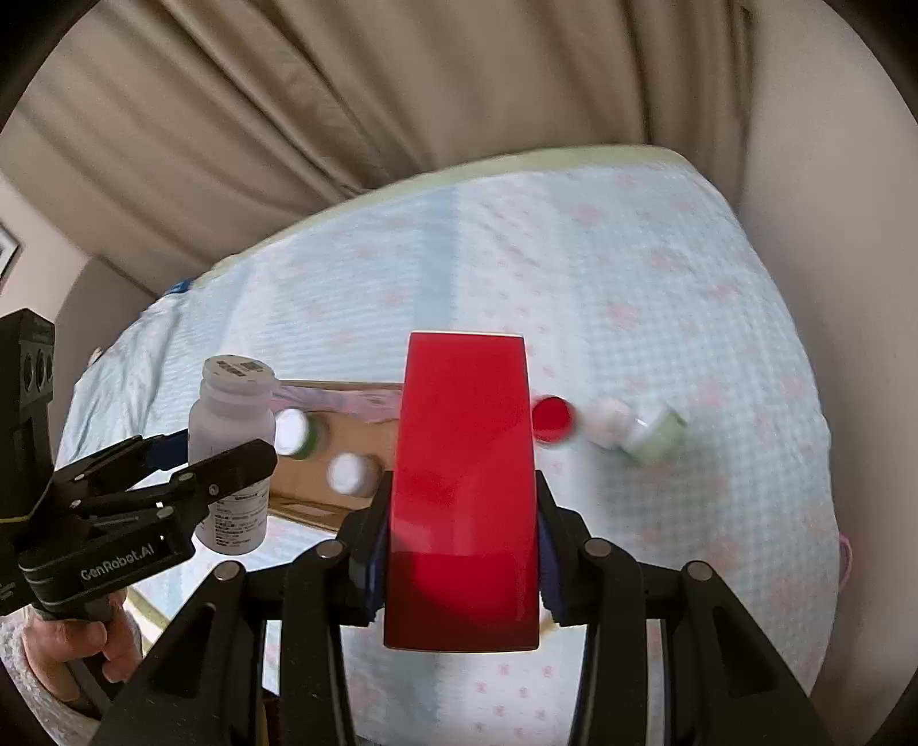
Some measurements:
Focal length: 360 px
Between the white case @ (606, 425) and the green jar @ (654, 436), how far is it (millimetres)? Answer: Around 56 millimetres
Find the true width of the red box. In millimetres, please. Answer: Around 43 millimetres
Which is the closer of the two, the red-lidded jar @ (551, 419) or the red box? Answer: The red box
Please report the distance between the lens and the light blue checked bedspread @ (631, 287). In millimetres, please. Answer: Around 413 millimetres
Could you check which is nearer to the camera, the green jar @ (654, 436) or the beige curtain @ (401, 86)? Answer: The green jar
